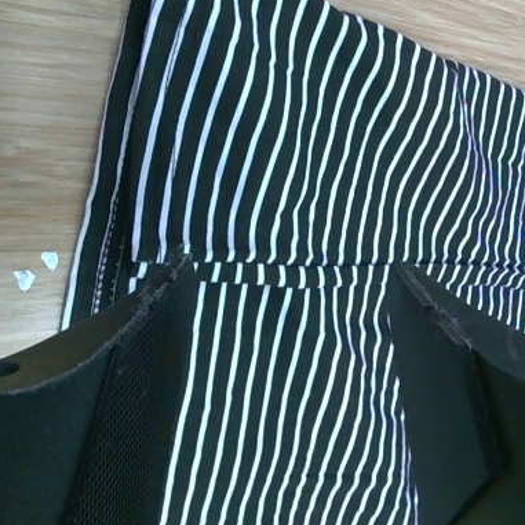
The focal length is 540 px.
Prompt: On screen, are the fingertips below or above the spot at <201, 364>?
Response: The fingertips appear above the spot at <201, 364> in the picture.

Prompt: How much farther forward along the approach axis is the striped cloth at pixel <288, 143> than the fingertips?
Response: Along the tool axis, the striped cloth at pixel <288, 143> sits beyond the tool tip by 86 mm.

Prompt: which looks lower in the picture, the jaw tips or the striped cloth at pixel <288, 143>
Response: The jaw tips are lower in the picture.

